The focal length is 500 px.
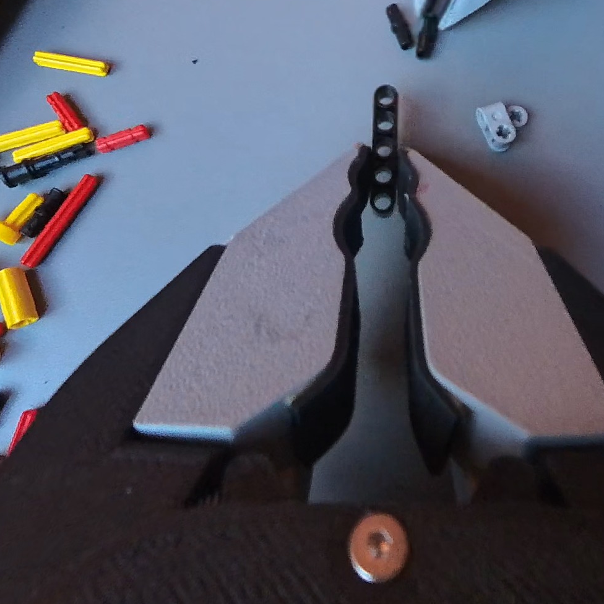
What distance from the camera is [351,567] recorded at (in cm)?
5.5

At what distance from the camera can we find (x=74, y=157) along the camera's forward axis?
6.38 inches

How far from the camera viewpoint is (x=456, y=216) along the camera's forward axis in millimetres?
97

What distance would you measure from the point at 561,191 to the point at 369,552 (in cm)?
13.0

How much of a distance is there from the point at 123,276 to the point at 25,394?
0.130 feet

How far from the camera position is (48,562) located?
0.210 ft

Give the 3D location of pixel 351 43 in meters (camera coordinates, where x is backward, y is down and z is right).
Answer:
(-0.157, -0.090, 0.017)

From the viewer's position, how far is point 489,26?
0.15 meters

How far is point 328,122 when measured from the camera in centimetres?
15.6

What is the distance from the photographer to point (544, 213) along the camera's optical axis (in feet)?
0.48

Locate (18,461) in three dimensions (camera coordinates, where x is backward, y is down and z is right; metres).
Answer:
(-0.073, 0.017, -0.033)

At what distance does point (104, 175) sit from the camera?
0.16 meters

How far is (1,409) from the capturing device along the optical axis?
16.2 cm

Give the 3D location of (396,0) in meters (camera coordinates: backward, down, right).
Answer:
(-0.155, -0.107, 0.033)
